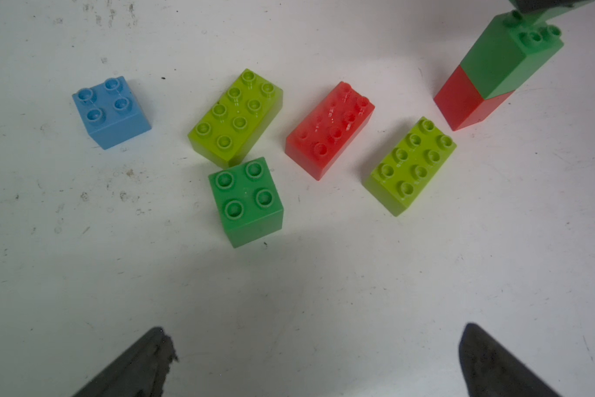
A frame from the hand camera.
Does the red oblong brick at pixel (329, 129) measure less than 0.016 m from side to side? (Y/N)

N.

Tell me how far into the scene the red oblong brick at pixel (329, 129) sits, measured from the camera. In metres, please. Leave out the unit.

0.20

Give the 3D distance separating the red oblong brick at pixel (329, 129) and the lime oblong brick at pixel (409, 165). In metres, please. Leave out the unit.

0.06

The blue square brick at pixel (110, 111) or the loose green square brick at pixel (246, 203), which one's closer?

loose green square brick

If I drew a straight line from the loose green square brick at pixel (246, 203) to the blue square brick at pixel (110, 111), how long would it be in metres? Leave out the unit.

0.11

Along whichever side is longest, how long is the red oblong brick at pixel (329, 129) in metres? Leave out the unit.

0.07

